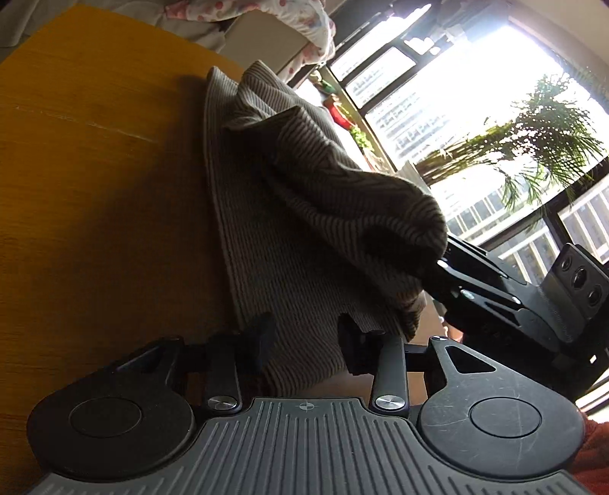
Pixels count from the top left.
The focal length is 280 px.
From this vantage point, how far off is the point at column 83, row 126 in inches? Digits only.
5.5
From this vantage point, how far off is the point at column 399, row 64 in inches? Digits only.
105.3
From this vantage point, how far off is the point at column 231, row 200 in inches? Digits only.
7.6
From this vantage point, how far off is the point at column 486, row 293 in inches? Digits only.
5.2
